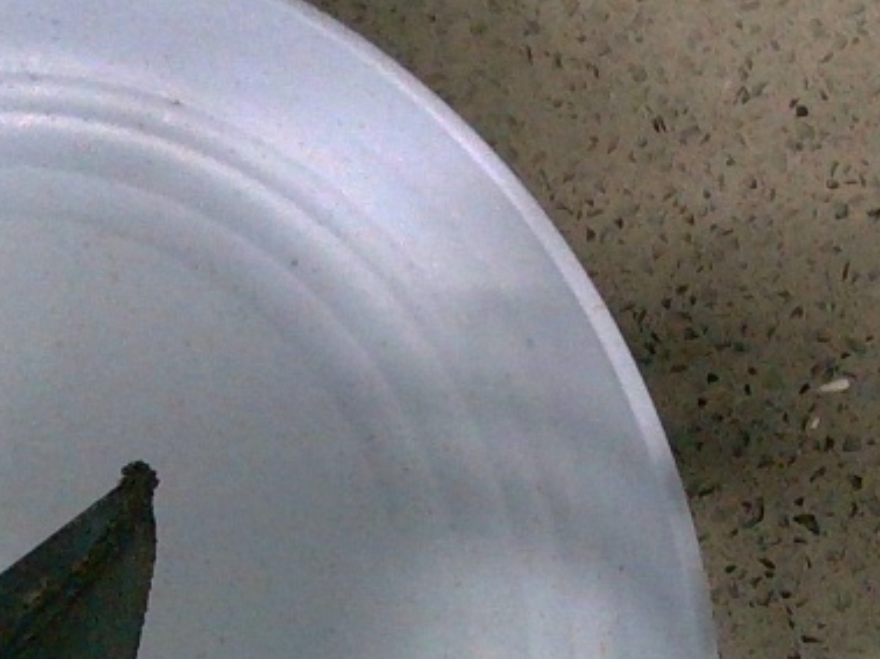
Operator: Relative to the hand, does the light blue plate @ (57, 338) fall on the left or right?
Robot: left
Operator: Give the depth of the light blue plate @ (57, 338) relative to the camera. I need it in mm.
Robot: 141 mm
